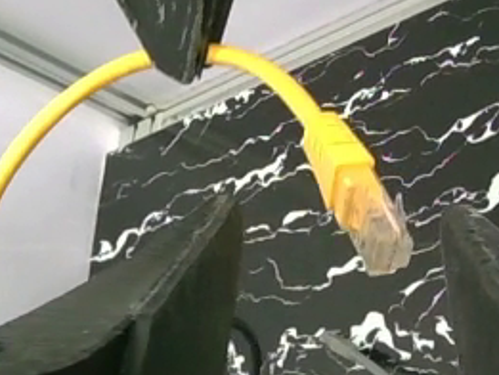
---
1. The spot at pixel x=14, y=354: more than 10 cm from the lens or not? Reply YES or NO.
NO
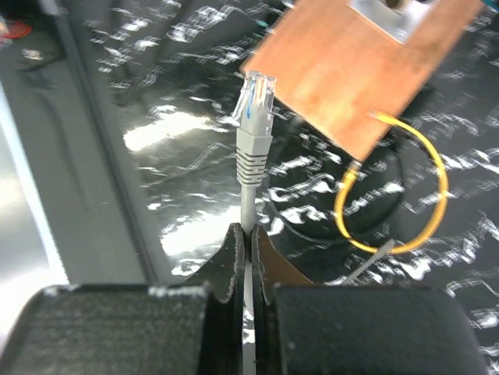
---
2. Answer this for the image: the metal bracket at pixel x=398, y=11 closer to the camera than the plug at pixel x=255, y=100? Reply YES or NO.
NO
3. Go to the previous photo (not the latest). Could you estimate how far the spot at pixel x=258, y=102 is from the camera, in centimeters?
About 72.2 cm.
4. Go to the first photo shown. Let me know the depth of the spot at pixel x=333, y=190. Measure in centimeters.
The camera is 16.9 cm from the spot at pixel x=333, y=190.
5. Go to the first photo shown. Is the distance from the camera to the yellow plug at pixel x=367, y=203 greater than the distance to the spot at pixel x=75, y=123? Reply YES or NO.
NO
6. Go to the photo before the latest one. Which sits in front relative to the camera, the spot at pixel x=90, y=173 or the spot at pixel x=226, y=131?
the spot at pixel x=226, y=131
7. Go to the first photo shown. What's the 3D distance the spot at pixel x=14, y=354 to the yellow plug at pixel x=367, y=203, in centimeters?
9.6 cm or so.
